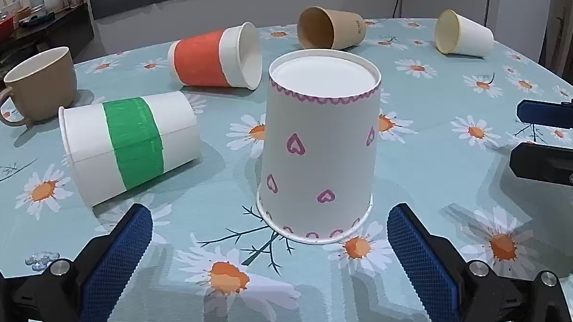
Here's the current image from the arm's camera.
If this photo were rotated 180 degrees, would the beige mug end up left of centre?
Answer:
no
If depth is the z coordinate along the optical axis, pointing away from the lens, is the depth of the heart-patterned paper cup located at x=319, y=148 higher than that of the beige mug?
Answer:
no
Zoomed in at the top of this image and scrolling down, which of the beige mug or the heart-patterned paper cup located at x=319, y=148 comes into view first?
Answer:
the beige mug
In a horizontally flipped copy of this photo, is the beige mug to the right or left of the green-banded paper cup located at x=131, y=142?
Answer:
right
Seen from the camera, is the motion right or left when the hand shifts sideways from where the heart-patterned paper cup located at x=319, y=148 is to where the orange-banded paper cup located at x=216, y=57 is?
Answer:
left
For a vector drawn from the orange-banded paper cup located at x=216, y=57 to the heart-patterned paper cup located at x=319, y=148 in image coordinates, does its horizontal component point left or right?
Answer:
right
